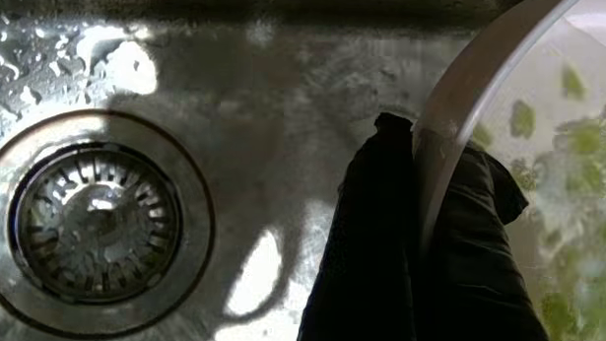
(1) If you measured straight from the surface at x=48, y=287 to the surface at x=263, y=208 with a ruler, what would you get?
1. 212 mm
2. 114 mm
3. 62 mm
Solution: 2
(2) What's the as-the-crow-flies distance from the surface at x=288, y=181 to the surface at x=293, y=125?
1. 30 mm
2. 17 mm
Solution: 1
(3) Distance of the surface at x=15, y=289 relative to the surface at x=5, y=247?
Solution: 21 mm
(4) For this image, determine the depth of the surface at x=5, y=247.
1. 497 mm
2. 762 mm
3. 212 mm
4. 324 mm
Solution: 4
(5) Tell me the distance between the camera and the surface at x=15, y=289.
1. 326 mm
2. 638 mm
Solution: 1
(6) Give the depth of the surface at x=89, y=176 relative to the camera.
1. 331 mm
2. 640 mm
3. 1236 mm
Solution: 1
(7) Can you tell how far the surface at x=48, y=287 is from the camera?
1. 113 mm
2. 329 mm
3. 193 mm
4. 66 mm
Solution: 2
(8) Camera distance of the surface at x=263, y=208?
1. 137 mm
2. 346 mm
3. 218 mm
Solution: 2
